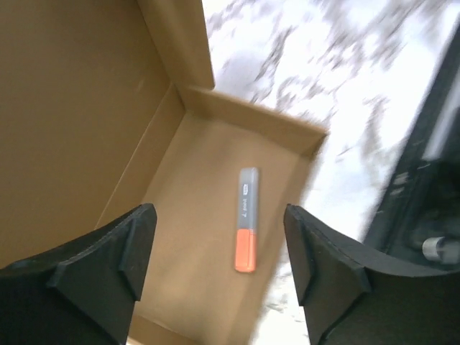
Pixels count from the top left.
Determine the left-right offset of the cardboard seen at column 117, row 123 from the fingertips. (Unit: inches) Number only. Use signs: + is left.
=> 3.9
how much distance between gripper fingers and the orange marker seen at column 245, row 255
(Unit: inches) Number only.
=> 7.0
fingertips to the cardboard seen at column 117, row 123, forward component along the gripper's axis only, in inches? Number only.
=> 4.8
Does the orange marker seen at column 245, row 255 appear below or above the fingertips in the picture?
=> below
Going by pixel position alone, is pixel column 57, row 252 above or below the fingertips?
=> below
